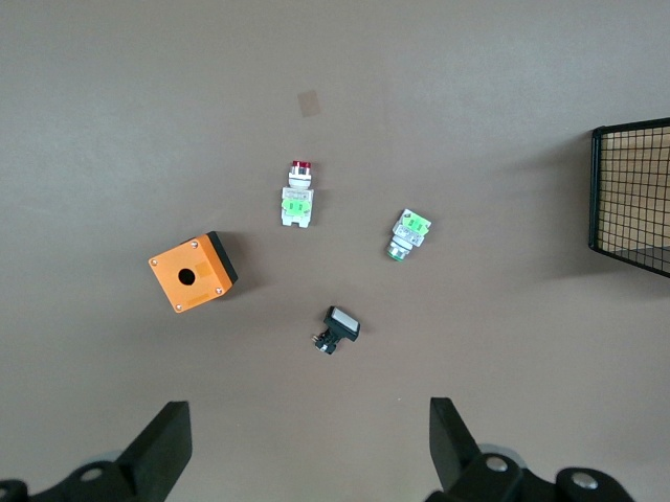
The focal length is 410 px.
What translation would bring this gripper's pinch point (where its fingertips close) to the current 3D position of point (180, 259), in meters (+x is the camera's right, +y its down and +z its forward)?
(-0.181, -0.057, 0.328)

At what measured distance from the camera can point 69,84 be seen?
510 mm

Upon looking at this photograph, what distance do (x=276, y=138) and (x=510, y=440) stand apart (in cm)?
55.4

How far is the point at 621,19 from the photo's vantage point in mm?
477

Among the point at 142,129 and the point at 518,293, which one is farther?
the point at 518,293

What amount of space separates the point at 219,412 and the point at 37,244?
1.157 ft

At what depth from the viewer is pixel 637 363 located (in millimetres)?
573

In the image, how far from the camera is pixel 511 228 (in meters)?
0.535

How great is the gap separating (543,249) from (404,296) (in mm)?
196

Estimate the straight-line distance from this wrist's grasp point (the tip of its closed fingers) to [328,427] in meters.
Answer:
0.489

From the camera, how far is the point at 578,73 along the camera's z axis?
0.490 m

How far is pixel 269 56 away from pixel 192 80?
0.334 feet

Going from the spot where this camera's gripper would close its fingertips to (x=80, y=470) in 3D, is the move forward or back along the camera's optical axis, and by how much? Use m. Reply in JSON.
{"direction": "back", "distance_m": 0.060}

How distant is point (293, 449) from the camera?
62.3 cm

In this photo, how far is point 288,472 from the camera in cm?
63.3

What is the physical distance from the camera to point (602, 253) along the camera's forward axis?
519mm

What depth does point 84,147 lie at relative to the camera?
528 millimetres

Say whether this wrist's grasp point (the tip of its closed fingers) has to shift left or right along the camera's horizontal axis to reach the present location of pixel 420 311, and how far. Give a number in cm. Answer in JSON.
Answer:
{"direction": "right", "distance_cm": 12.4}

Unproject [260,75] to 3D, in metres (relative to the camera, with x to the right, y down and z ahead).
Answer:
(-0.097, -0.223, 0.502)

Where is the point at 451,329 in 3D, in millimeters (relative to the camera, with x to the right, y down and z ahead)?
(159, 105, 570)

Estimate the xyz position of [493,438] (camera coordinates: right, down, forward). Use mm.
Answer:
(234, 277, 608)

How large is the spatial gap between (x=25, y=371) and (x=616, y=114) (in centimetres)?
89.5

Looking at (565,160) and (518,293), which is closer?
(565,160)

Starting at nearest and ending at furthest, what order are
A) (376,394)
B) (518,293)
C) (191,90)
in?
1. (191,90)
2. (518,293)
3. (376,394)

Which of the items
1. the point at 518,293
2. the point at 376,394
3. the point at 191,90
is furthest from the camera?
the point at 376,394

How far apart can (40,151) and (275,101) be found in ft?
1.052
